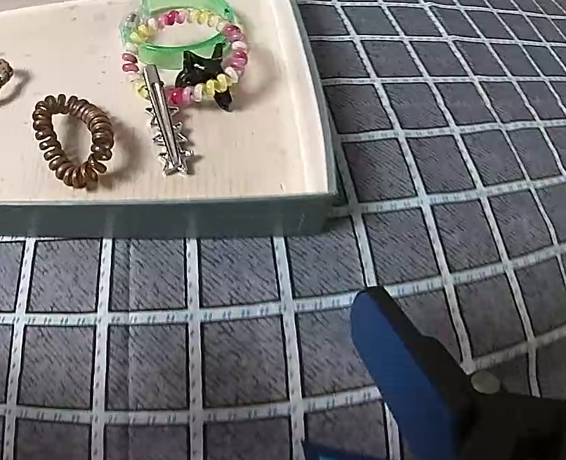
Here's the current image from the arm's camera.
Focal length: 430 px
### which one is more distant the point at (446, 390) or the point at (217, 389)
the point at (217, 389)

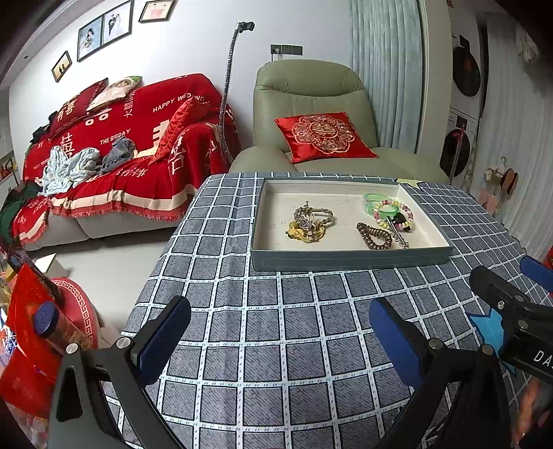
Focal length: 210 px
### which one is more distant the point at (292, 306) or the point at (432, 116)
the point at (432, 116)

